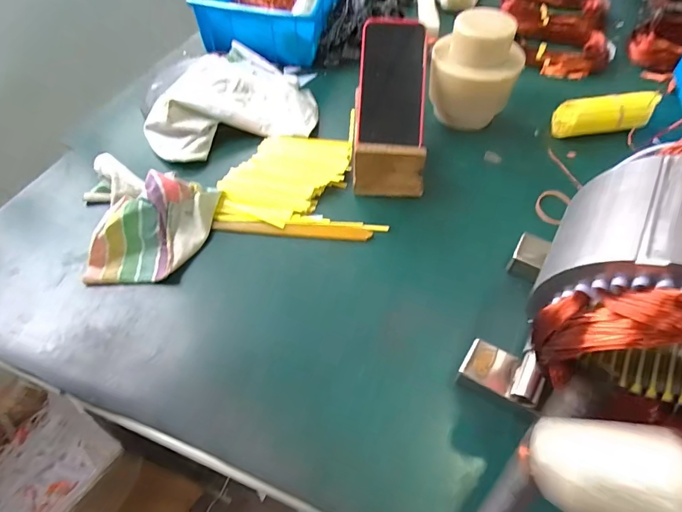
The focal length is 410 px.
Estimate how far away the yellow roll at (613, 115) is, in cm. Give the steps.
Edges: (550, 121), (655, 107)
Physical span ≈ 14.3 cm
Span in pixels = √((655 − 550)² + (121 − 107)²) = 106 px
Depth = focal length × physical span ÷ span in pixels = 410 × 14.3 ÷ 106 = 55.3 cm
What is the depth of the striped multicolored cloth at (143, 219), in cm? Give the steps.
Edges: (83, 197), (220, 197)
Physical span ≈ 15.4 cm
Span in pixels = 220 − 83 = 137 px
Depth = focal length × physical span ÷ span in pixels = 410 × 15.4 ÷ 137 = 46.1 cm
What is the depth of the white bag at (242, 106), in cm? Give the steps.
Edges: (143, 133), (311, 92)
Physical span ≈ 24.9 cm
Span in pixels = √((311 − 143)² + (133 − 92)²) = 173 px
Depth = focal length × physical span ÷ span in pixels = 410 × 24.9 ÷ 173 = 59.0 cm
